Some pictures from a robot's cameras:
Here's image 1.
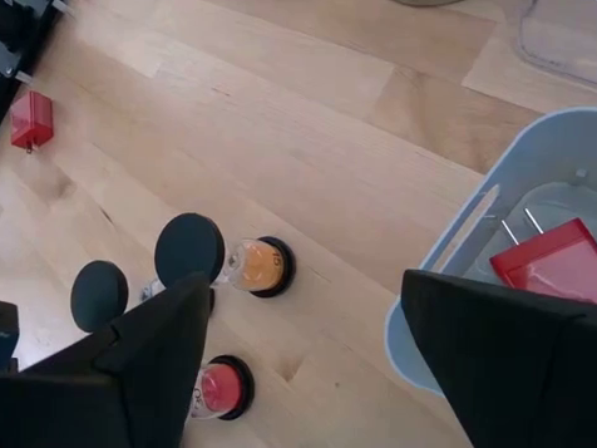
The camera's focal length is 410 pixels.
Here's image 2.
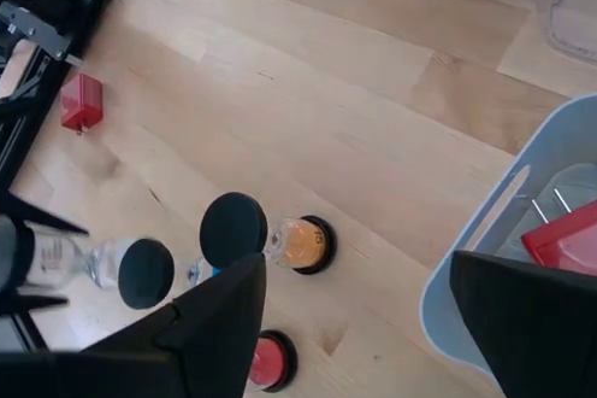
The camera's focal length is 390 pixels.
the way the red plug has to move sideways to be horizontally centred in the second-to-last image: left.
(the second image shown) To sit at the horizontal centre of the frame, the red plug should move right.
